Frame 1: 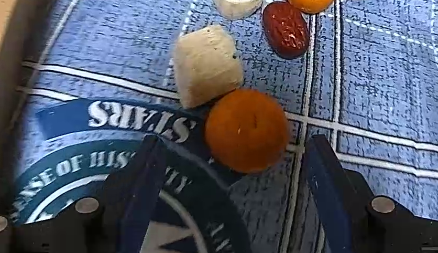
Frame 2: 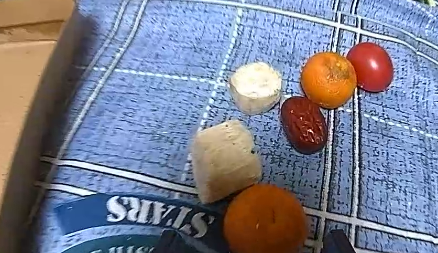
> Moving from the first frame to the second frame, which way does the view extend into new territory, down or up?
up
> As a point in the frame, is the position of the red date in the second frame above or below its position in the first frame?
below
